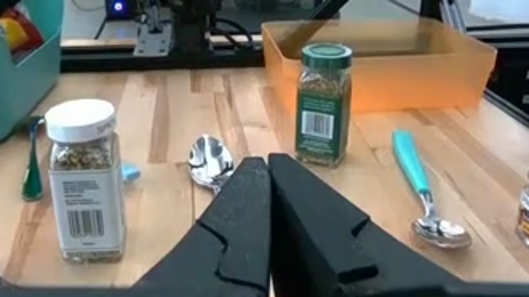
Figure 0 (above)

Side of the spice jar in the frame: left.
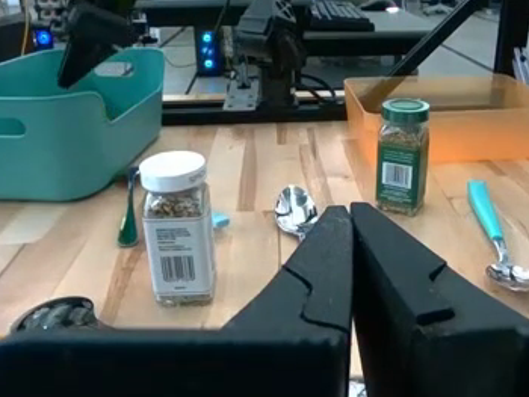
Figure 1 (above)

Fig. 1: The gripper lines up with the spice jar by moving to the left.
